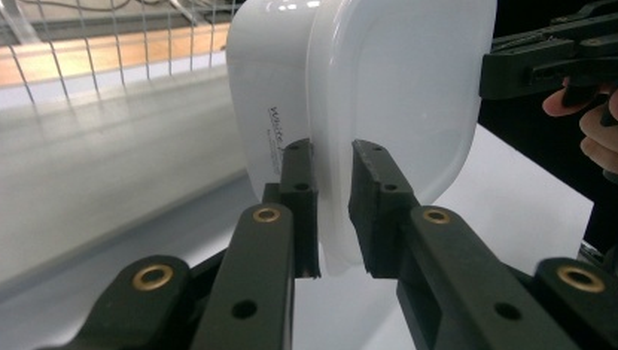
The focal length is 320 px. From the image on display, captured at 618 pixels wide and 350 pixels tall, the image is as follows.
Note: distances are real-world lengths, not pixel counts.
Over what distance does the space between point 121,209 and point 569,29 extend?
1.024ft

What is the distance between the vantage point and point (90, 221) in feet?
0.756

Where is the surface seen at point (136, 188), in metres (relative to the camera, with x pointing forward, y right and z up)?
(0.259, -0.138, -0.011)

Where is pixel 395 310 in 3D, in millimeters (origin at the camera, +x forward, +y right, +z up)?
(270, 73, -114)

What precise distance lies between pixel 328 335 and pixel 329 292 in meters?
0.034

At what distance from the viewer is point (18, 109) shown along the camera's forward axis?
275 millimetres

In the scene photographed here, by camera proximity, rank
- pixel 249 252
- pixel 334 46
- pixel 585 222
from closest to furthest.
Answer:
pixel 249 252, pixel 334 46, pixel 585 222

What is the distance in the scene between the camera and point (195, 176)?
28.3 centimetres

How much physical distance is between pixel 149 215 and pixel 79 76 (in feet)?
0.641

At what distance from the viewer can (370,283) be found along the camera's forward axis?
0.918ft

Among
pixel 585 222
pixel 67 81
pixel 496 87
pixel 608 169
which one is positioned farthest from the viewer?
pixel 585 222

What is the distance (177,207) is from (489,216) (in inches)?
13.61

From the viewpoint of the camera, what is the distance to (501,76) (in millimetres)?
167

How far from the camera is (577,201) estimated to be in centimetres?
46.0

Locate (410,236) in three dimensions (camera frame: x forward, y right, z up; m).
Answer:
(0.073, 0.023, -0.014)

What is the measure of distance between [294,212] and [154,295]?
0.037 m

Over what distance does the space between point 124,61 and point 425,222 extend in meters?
0.414

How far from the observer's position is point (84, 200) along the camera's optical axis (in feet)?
0.786

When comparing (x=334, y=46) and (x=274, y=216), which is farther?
(x=334, y=46)

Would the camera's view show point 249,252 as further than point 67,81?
No

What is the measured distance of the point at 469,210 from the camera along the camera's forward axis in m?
0.382

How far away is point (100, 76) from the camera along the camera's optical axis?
0.342 metres

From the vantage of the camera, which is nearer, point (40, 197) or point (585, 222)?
point (40, 197)
